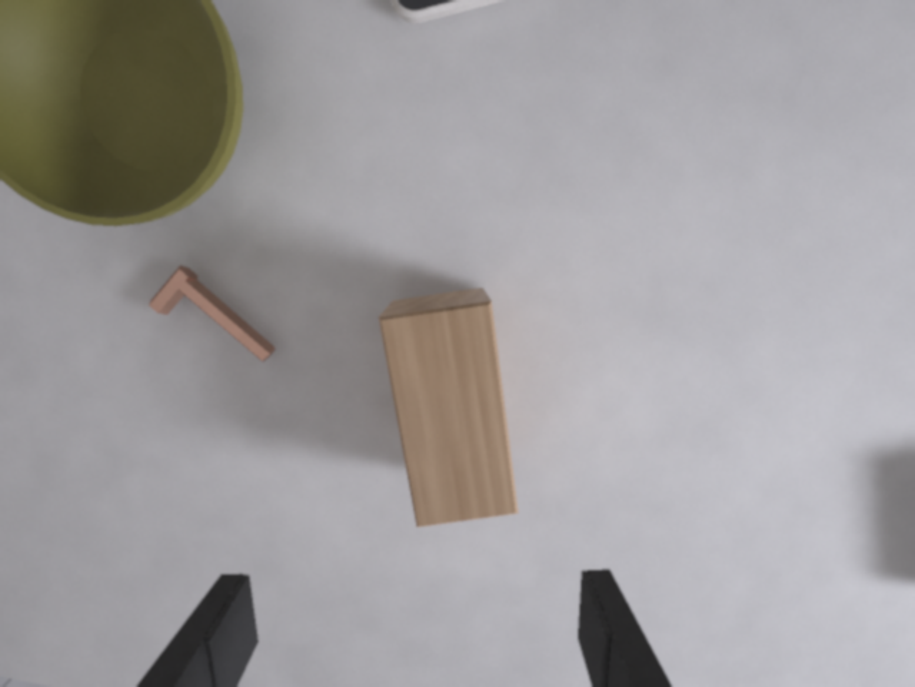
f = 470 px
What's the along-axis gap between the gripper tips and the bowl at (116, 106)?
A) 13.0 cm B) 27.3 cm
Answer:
A)
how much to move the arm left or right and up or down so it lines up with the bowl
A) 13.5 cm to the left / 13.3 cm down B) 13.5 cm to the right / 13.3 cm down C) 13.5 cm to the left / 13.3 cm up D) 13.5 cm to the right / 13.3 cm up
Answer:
C)
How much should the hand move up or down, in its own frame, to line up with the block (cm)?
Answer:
1.6 cm up
